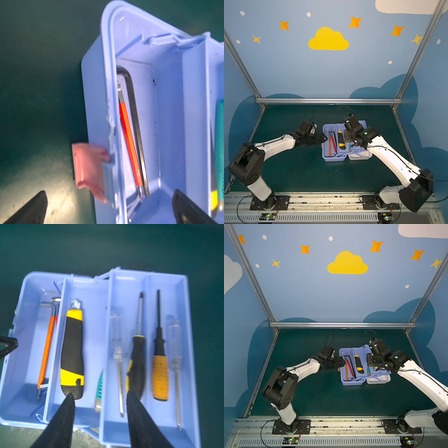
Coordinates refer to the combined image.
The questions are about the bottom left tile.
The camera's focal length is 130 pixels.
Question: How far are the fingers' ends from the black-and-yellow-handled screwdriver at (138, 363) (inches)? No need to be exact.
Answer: 4 inches

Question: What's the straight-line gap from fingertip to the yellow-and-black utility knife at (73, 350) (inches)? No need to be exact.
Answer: 5 inches

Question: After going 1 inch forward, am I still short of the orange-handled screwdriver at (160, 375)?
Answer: Yes

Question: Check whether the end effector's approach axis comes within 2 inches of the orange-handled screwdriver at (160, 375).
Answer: No

